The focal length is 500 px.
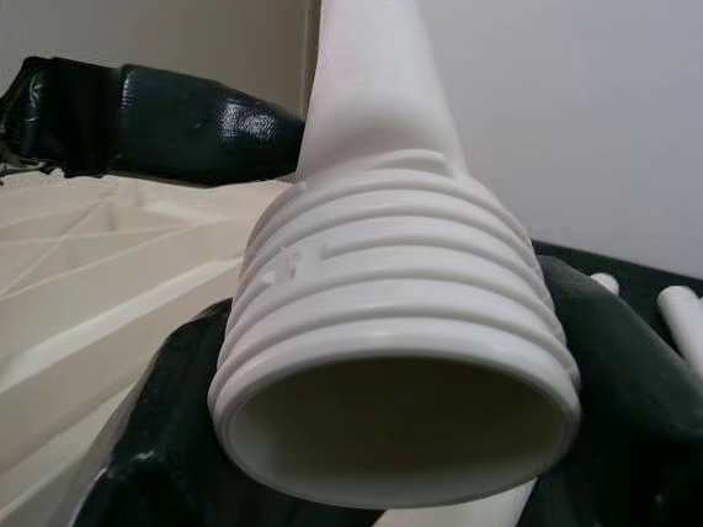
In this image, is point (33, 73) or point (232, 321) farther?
point (33, 73)

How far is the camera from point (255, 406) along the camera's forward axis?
6.7cm

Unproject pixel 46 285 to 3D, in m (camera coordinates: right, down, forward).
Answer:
(-0.180, 0.013, 0.288)

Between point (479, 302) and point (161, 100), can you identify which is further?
point (161, 100)

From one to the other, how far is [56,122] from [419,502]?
0.300ft

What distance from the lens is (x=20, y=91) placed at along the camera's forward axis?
9.1 cm

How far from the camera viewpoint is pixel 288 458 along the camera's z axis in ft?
0.226

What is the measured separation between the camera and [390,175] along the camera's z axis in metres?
0.068

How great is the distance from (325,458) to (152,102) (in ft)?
0.231

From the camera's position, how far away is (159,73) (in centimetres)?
9.2

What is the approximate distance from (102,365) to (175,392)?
0.592 feet

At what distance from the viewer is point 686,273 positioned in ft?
1.490

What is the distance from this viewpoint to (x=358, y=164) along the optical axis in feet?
0.242

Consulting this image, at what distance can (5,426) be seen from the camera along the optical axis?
0.555ft

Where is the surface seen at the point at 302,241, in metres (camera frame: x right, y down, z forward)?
(-0.006, -0.003, 0.064)

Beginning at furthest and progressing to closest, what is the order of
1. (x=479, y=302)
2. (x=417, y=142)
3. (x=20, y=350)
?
1. (x=20, y=350)
2. (x=417, y=142)
3. (x=479, y=302)

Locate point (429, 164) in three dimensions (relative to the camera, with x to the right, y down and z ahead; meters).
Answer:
(0.011, -0.014, 0.073)

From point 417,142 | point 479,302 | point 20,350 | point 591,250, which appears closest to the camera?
point 479,302

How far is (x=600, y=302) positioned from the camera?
0.229 ft

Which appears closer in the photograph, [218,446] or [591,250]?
[218,446]

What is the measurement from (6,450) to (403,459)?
0.495ft

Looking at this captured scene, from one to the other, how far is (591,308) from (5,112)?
0.106 metres

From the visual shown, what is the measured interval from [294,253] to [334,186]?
0.012m
